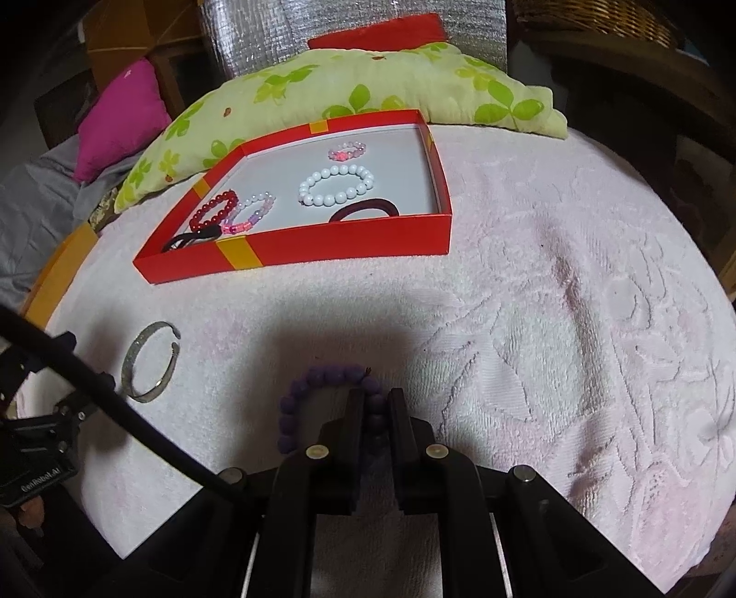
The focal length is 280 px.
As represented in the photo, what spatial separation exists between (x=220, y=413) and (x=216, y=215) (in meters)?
0.198

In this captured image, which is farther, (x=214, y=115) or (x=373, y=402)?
(x=214, y=115)

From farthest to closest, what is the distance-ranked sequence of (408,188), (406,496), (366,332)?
(408,188) → (366,332) → (406,496)

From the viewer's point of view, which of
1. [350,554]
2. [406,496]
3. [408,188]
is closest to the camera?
[406,496]

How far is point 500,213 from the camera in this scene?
19.4 cm

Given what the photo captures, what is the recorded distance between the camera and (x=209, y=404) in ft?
0.439

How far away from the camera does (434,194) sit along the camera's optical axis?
0.206 meters

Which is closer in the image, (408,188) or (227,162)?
(408,188)

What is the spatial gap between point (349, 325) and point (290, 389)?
0.045 m

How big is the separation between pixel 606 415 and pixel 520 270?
0.336ft

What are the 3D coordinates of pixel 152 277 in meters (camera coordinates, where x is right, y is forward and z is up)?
(-0.203, 0.199, 0.043)

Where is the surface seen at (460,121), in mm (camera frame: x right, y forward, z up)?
(127, 319, 295)

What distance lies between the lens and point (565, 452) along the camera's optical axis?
0.096 metres

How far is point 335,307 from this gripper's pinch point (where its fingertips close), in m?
0.058

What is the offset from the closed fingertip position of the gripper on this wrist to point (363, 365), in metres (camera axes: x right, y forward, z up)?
(-0.006, 0.006, 0.017)

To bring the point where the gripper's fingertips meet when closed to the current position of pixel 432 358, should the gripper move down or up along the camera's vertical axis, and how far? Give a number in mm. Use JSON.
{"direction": "up", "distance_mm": 20}

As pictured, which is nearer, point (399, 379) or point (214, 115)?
point (399, 379)

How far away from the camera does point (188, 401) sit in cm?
13.6

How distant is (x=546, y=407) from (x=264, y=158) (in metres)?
0.411

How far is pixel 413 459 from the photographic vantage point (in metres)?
0.077

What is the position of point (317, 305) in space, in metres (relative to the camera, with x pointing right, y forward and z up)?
(-0.032, 0.160, 0.011)

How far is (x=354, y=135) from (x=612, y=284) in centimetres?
33.5

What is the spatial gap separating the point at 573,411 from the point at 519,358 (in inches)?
1.56

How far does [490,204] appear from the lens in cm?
20.3

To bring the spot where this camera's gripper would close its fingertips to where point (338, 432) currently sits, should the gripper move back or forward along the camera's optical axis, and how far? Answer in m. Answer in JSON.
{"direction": "back", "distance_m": 0.034}

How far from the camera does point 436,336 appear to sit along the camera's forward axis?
0.456ft

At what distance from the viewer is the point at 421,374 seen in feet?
0.423
